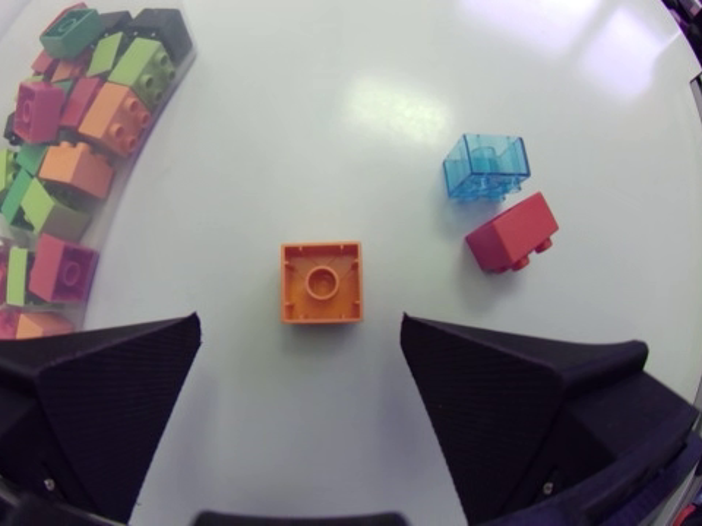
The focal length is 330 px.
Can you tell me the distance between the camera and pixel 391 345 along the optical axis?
5.86 inches

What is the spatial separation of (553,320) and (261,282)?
0.154m

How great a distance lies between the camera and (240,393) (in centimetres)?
14.3

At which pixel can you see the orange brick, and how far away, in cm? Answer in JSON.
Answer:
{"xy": [321, 281], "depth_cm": 13.4}

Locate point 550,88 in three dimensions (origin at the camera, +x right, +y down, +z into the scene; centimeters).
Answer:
(13.9, -11.0, 17.0)

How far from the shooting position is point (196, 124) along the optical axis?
0.156m

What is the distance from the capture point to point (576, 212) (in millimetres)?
161

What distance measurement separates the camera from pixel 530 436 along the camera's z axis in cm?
5.0

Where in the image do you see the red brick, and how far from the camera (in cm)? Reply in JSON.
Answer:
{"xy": [511, 233], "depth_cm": 12.6}

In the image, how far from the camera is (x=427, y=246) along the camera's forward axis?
0.154m

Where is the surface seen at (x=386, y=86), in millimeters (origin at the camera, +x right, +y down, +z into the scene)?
(23, -95, 163)

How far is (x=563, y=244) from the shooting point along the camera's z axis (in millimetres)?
158

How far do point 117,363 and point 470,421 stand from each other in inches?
3.22

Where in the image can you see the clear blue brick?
[486, 165]

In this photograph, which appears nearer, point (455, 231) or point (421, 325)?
point (421, 325)

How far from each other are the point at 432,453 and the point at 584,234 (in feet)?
0.476

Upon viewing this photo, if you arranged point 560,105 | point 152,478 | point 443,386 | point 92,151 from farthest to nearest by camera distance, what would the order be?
1. point 560,105
2. point 152,478
3. point 92,151
4. point 443,386

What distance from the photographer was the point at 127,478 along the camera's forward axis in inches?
2.10

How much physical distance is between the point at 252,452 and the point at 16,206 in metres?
0.153
